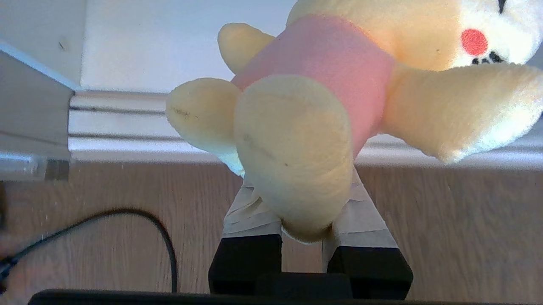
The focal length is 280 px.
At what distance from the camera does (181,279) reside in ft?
1.56

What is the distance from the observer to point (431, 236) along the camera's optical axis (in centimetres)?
56.0

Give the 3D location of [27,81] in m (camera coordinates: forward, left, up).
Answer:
(0.334, 0.297, 0.089)

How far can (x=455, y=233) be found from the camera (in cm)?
57.0

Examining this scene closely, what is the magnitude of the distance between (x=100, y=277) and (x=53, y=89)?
1.008 feet

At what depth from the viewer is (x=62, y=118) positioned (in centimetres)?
40.3

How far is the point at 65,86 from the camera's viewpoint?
0.41 metres

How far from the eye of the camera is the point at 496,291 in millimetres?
568

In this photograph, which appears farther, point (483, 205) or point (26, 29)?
point (483, 205)

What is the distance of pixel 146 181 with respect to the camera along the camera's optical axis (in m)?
0.49

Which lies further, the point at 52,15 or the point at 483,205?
the point at 483,205

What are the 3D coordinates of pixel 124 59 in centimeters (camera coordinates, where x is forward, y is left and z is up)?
(43.4, 23.3, 15.1)

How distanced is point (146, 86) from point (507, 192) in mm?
753

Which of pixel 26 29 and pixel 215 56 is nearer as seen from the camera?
pixel 26 29

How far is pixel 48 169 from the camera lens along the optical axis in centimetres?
41.8

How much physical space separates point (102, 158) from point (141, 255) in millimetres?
178

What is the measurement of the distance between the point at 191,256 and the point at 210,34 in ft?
1.25
